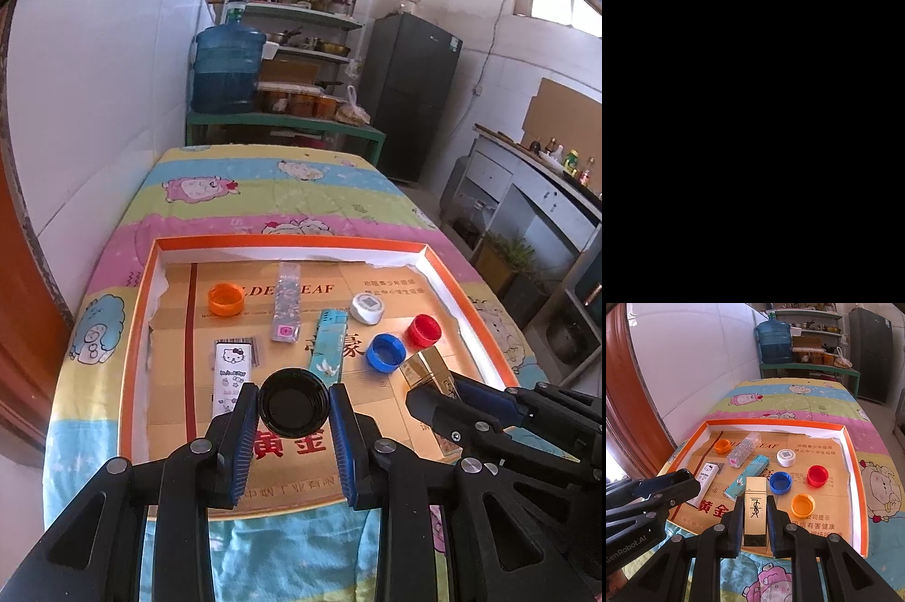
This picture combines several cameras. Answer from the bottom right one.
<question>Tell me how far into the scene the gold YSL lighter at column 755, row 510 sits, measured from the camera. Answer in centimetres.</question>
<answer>10.5 centimeters</answer>
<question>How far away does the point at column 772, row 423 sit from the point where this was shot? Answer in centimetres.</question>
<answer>27.6 centimeters</answer>
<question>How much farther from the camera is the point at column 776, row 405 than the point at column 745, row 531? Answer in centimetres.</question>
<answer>29.4 centimeters</answer>
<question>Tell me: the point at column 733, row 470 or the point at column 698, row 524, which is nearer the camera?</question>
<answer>The point at column 698, row 524</answer>
